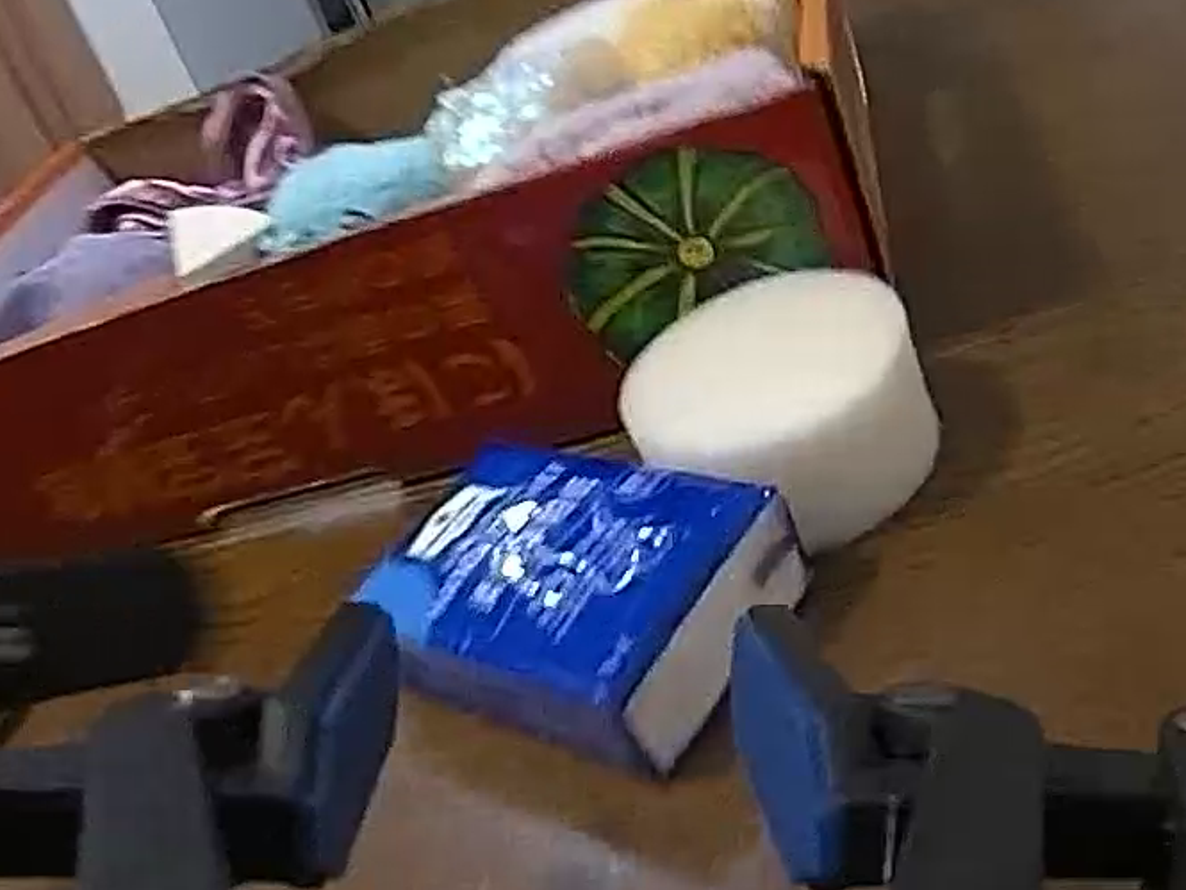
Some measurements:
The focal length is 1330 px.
- In a horizontally flipped copy of this photo, which side of the round white sponge would the blue tissue pack be on: left or right?
- Right
- When passing the round white sponge over to the blue tissue pack, does the object travel leftward in the photo?
- Yes
